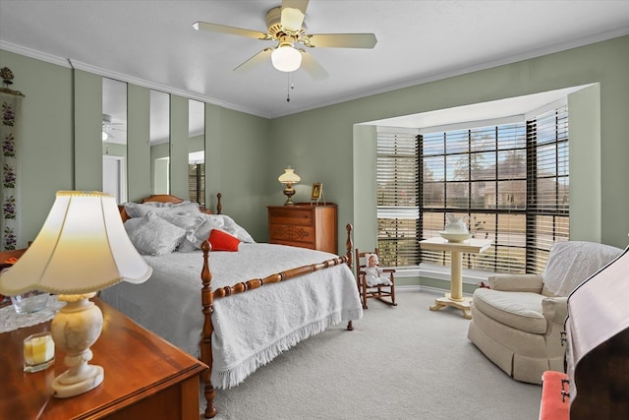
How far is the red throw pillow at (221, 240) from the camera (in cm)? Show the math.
Edges: (207, 240), (240, 240)
Physical span ≈ 33.8 cm
Span in the image = 240 − 207 = 33 px
Focal length ≈ 310 px
Distance = focal length × physical span ÷ span in the image = 310 × 33.8 ÷ 33 = 317.5 cm
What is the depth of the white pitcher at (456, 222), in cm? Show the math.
Edges: (445, 227), (468, 227)
Physical span ≈ 26.2 cm
Span in the image = 468 − 445 = 23 px
Distance = focal length × physical span ÷ span in the image = 310 × 26.2 ÷ 23 = 353.1 cm
